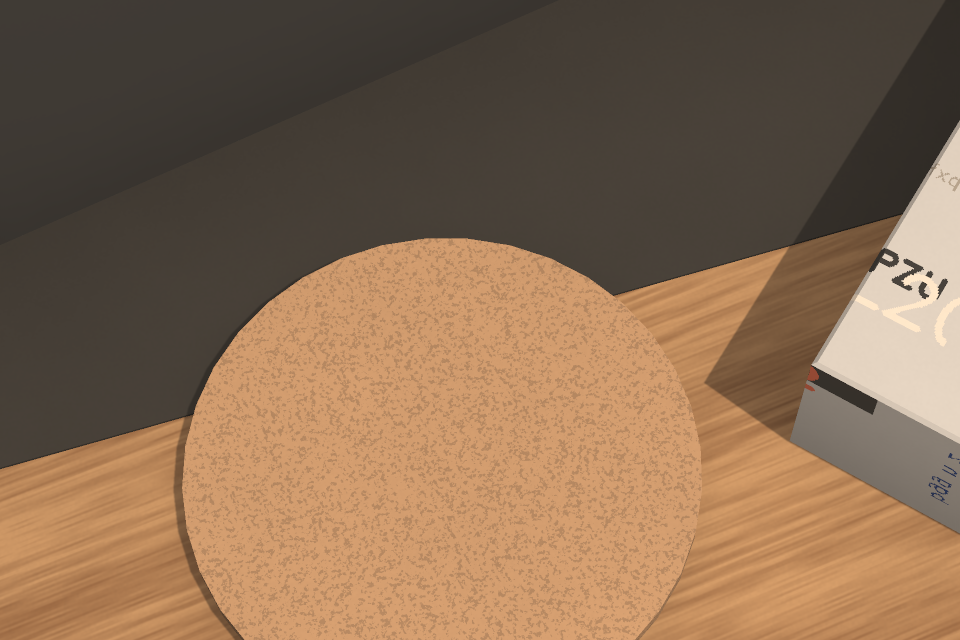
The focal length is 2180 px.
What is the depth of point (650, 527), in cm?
42.9
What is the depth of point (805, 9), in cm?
48.6
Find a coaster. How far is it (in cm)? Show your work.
Pixel: (442, 456)
Endpoints: (187, 439), (698, 439)
Size in the image = 698 - 187 = 511 px
Real size ≈ 10.3 cm
Distance from the camera = focal length * real size / size in the image = 2180 * 10.3 / 511 = 43.9 cm
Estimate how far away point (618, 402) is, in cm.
44.1
